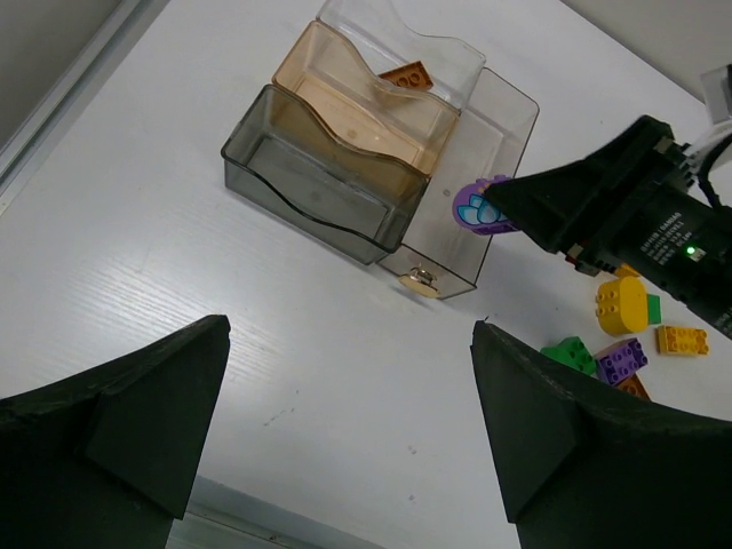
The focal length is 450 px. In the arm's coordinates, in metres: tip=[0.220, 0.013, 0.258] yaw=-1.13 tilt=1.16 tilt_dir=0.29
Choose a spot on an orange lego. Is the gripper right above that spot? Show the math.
Orange lego: at (621, 297)
Where the gripper would land: (263, 369)
Offset right in the picture ≈ 0.372 m
Offset up in the picture ≈ 0.082 m
Picture right, in the arm's axes = (cos(yaw), sin(yaw)) = (cos(-1.13), sin(-1.13)) = (0.427, -0.904)
Picture up, in the arm's axes = (-sin(yaw), cos(yaw)) = (0.904, 0.427)
Move = offset right × picture right + offset up × picture up = 0.372 × (0.427, -0.904) + 0.082 × (0.904, 0.427) = (0.233, -0.301) m
Target = tip + move = (0.220, 0.013) + (0.233, -0.301) = (0.453, -0.288) m
Distance to move = √(0.233² + (-0.301)²) = 0.381 m
Lined up (within 0.02 m)? 0.381 ≥ 0.02, so no
